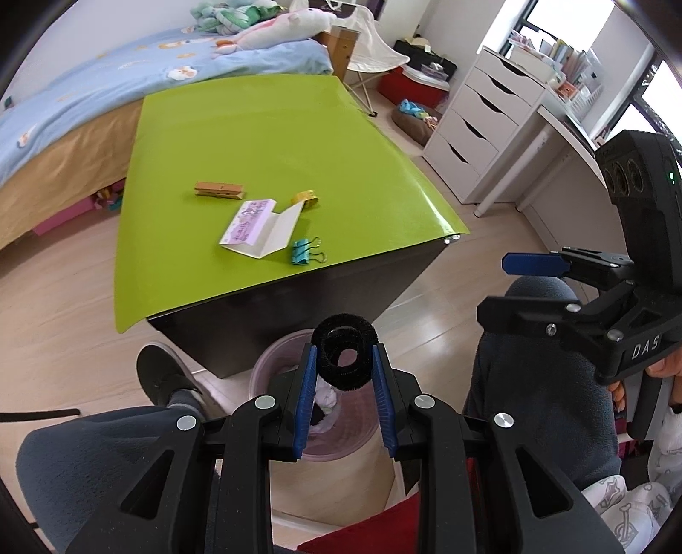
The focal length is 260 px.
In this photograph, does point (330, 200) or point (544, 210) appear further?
point (544, 210)

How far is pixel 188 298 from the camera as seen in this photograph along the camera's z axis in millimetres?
207

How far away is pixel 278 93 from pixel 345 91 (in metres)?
0.181

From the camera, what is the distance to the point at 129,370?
1.468ft

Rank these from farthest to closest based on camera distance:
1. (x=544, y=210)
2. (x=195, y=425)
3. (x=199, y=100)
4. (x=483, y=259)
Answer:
(x=544, y=210), (x=483, y=259), (x=199, y=100), (x=195, y=425)

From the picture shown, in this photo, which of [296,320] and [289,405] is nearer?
[289,405]

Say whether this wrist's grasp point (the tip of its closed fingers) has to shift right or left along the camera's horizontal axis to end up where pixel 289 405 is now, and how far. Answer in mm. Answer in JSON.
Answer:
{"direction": "left", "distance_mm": 17}

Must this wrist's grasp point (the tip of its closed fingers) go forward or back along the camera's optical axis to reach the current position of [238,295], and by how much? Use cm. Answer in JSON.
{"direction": "forward", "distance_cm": 9.9}

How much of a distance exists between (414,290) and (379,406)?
70.9 centimetres

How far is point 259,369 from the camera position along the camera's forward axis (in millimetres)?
356

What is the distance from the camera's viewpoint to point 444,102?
142.6cm

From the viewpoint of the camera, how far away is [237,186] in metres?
0.265

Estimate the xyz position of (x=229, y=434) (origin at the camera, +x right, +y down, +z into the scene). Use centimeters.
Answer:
(-3.3, 4.2, 6.1)

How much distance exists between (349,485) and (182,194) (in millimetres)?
633

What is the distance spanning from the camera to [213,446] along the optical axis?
0.061m

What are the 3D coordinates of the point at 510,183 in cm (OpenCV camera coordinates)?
(67.6, -43.1, 85.0)

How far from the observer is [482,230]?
1.023 m

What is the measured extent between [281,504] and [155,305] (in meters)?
0.506

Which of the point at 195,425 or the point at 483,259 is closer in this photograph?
the point at 195,425

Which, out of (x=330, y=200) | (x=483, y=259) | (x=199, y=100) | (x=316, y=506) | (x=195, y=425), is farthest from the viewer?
(x=483, y=259)

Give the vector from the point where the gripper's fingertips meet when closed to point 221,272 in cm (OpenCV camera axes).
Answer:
(-11.5, -5.0, 9.6)

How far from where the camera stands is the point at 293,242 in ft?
0.862

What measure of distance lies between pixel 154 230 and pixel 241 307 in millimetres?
134

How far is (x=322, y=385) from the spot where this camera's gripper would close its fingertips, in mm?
432

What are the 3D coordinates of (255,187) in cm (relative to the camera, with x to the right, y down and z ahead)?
(-10.7, -12.2, 28.7)

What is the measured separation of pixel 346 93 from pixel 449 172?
0.740m

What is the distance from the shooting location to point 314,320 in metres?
0.413
